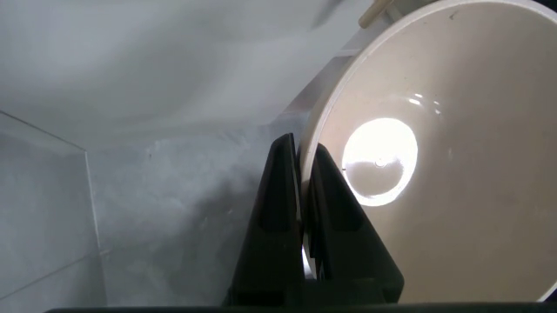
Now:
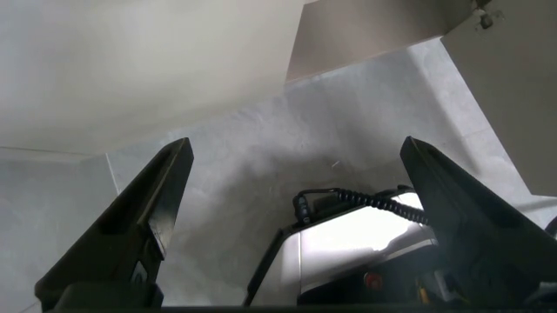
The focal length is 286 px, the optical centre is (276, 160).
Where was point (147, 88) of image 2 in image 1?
[187, 96]
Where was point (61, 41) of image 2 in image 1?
[170, 48]
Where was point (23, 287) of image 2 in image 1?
[16, 269]
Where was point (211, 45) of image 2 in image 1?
[257, 73]
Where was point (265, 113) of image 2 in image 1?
[249, 138]
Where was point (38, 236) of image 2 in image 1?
[32, 220]
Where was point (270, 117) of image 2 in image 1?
[252, 142]
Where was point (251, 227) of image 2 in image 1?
[222, 241]
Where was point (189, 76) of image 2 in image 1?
[223, 93]
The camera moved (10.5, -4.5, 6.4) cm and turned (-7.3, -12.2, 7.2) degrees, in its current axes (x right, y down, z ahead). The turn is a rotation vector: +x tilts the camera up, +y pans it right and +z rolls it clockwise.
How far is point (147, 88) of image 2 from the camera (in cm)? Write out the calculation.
Match in image 1: (187, 96)
Lens distortion: small
Corrected for the turn = (187, 96) rotated by (7.3, 12.2, -7.2) degrees = (239, 68)
Shift in x = 239 - 147 = 92 px
Pixels from centre = 239 - 276 = -37 px
Depth = (focal length * move right - pixels from centre * move ahead) / shift = (286 * 10.5 - (-37) * 6.4) / 92 = (3003 - (-236.8)) / 92 = 3239.8 / 92 = 35.2 cm
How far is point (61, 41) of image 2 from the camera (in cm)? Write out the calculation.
Match in image 1: (170, 48)
Lens distortion: small
Corrected for the turn = (170, 48) rotated by (7.3, 12.2, -7.2) degrees = (216, 23)
Shift in x = 216 - 61 = 155 px
Pixels from centre = 216 - 276 = -60 px
Depth = (focal length * move right - pixels from centre * move ahead) / shift = (286 * 10.5 - (-60) * 6.4) / 155 = (3003 - (-384)) / 155 = 3387 / 155 = 21.9 cm
